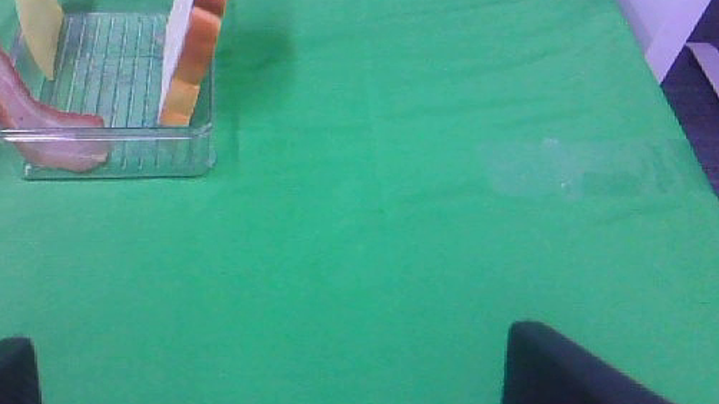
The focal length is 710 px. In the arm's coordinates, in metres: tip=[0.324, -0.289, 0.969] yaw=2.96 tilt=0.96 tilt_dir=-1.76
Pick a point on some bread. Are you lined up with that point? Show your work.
Bread: at (195, 19)
Going straight down, the gripper lands: below the picture
Offset right in the picture ≈ -0.031 m
Offset up in the picture ≈ 0.279 m
Picture right, in the arm's axes = (cos(yaw), sin(yaw)) = (cos(2.96), sin(2.96)) = (-0.984, 0.181)
Picture up, in the arm's axes = (-sin(yaw), cos(yaw)) = (-0.181, -0.984)
Move = offset right * picture right + offset up * picture up = -0.031 * (-0.984, 0.181) + 0.279 * (-0.181, -0.984) = (-0.020, -0.280) m
Goal = tip + move = (0.324, -0.289) + (-0.020, -0.280) = (0.304, -0.569) m
Length of the move = sqrt((-0.020)^2 + (-0.280)^2) = 0.281 m
Lined up (within 0.02 m)? 0.281 >= 0.02, so no
